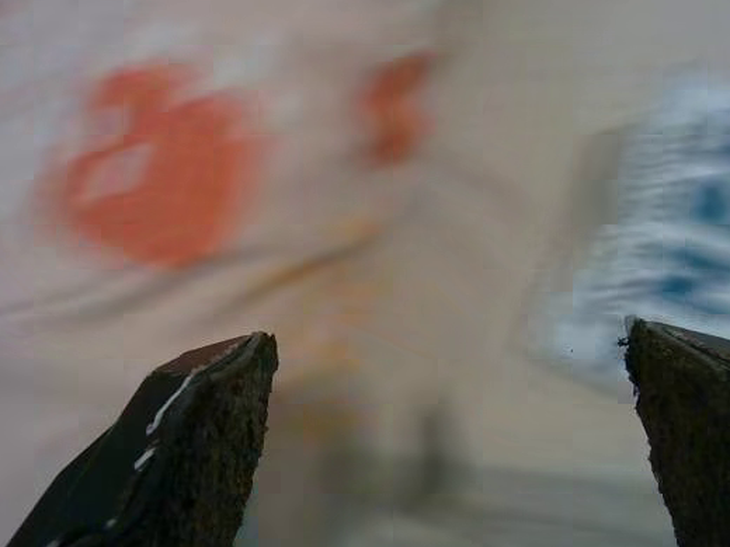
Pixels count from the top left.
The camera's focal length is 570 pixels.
Range to the pillow at (156, 164)? 178mm
How far is the point at (590, 55) from me, looking through this camera? 296mm
Which is closer to where the photo was taken from, the point at (371, 107) or the point at (44, 146)? the point at (44, 146)
what depth is the point at (219, 331) at 176mm
Camera-wise, the point at (6, 32) or the point at (388, 90), which is closer? the point at (6, 32)
Find the distance between the point at (194, 427) and the camera. 74mm
how far is the pillow at (156, 164) from the point at (219, 331) in real life 54mm
Determine the distance from the point at (371, 107) to the point at (590, 55). 147mm
